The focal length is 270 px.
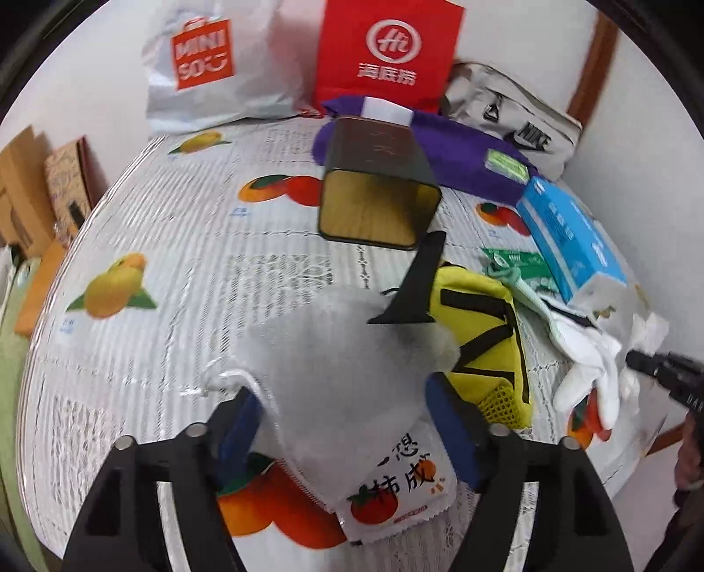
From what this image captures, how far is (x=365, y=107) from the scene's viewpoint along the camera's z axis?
1.020 ft

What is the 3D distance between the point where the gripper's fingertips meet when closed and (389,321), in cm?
3.4

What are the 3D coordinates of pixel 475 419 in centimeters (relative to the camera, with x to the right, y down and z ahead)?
(4.3, 3.8, 7.8)

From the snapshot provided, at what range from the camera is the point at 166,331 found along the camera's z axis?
13.8cm

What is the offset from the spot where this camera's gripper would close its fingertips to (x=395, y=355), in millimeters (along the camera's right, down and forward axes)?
(23, -11, -3)

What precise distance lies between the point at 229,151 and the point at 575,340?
1.300 feet

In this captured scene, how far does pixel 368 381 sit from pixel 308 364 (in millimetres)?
28

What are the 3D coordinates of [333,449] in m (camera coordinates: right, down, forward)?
(-0.007, 0.066, 0.111)

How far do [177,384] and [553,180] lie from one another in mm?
727

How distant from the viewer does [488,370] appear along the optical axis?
136mm

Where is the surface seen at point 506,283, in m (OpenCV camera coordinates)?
(0.105, -0.015, 0.158)

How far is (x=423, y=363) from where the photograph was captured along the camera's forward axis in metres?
0.128

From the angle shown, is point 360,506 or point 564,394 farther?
point 564,394

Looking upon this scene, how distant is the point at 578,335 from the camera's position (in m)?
0.152

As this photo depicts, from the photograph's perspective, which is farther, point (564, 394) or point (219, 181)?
point (219, 181)

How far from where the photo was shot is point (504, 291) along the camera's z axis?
162mm

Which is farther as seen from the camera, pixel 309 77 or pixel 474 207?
pixel 309 77

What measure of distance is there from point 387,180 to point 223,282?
12.4 centimetres

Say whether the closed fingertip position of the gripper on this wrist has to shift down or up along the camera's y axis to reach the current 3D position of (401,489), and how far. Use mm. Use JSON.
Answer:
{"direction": "down", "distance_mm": 54}

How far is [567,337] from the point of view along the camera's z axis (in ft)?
0.503

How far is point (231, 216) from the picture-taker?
20.0 centimetres

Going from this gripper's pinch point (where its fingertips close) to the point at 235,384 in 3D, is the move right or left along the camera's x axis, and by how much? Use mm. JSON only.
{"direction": "left", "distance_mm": 57}

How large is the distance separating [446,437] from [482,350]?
2.92 inches

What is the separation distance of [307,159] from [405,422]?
27.4 centimetres

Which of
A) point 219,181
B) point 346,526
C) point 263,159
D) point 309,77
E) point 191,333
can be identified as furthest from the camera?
point 309,77

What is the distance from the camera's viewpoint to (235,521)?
90 mm

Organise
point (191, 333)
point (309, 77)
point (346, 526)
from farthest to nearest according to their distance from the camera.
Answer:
point (309, 77), point (191, 333), point (346, 526)
